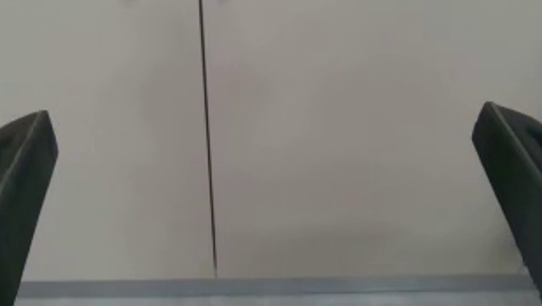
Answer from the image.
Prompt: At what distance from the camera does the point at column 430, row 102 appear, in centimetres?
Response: 55.0 centimetres

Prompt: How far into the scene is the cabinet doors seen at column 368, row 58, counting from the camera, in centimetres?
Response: 51.3 centimetres

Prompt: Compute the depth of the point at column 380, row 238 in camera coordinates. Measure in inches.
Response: 26.6 inches

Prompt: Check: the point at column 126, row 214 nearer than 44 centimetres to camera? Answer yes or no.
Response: No

